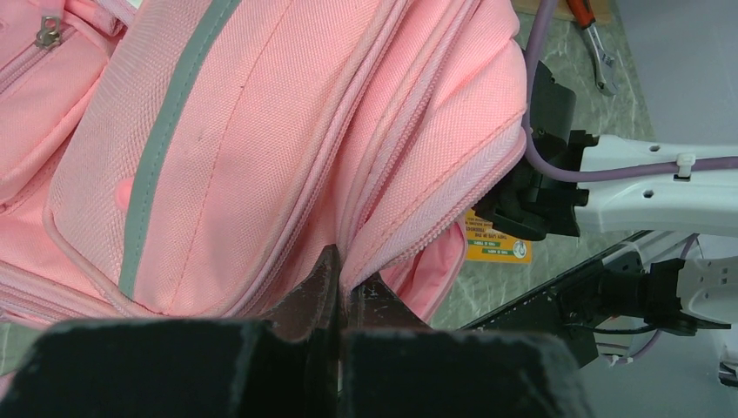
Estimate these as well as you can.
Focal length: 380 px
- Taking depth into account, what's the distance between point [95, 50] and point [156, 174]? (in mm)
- Approximately 160 mm.
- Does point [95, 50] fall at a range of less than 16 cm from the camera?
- No.
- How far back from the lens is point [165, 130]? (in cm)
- That's 15.9 cm.
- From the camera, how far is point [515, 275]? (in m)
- The depth is 0.500 m.
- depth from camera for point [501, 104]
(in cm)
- Point [501, 104] sits about 12.1 cm away.
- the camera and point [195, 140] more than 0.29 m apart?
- No.
